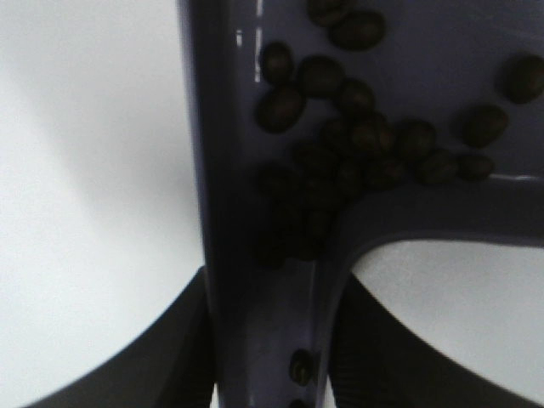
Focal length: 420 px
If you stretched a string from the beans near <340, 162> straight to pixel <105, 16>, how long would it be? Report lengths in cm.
7 cm
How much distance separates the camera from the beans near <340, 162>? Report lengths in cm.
10 cm
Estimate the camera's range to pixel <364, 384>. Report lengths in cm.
8 cm
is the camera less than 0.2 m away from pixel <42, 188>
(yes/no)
yes
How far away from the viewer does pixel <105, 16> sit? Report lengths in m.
0.10 m
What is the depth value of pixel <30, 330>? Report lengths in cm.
17 cm
